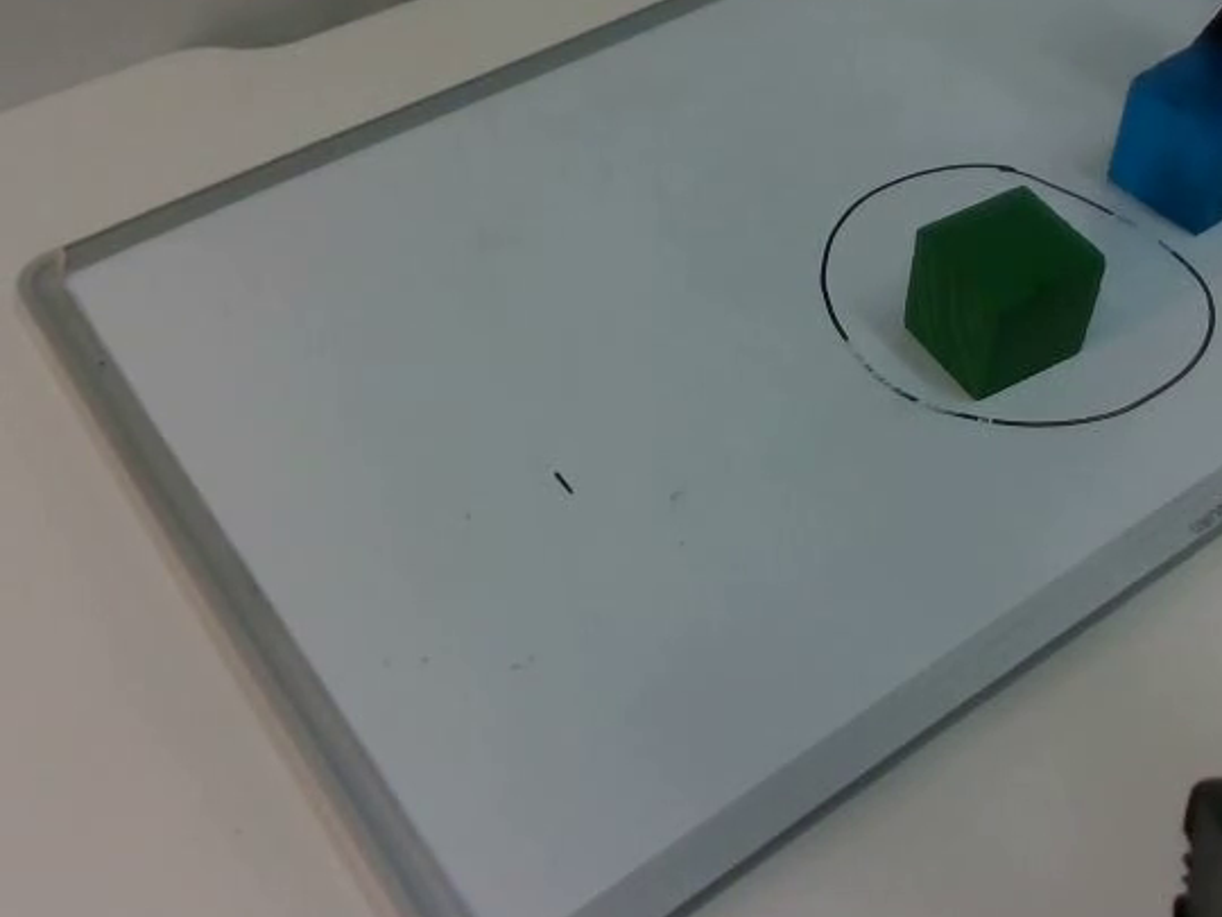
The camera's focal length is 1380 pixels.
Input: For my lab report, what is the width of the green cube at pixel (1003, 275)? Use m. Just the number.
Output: 0.073
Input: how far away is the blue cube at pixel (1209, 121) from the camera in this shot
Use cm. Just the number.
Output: 54.9
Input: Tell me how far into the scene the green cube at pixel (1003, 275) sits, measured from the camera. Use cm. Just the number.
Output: 48.9
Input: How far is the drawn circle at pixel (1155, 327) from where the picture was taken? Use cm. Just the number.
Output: 54.3
